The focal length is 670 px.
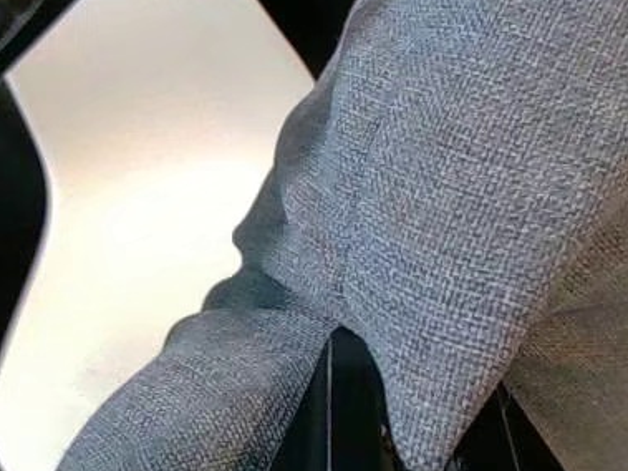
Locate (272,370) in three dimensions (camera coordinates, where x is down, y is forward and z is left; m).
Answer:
(0.021, 0.104, 0.006)

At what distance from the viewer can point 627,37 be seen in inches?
3.00

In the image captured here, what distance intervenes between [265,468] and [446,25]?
2.50 inches

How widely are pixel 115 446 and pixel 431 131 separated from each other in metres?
0.06

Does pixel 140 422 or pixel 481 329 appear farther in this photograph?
pixel 140 422

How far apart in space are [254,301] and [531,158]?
0.07 m

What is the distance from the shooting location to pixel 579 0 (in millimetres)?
77

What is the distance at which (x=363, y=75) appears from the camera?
96mm

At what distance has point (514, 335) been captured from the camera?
73 mm

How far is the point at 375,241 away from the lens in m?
0.08

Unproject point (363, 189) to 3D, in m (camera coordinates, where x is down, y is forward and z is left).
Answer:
(-0.006, 0.090, -0.007)

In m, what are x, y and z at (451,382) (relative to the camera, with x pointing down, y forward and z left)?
(0.016, 0.074, -0.015)

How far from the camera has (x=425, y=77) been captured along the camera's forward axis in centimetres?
8.3

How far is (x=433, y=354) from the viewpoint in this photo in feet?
0.25

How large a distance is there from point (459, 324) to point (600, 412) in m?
0.06

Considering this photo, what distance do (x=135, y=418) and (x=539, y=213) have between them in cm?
6.7

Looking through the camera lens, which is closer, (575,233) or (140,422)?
(575,233)

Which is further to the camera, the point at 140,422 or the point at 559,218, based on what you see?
the point at 140,422

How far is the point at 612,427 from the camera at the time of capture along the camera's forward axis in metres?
0.12

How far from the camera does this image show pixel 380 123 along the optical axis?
90mm
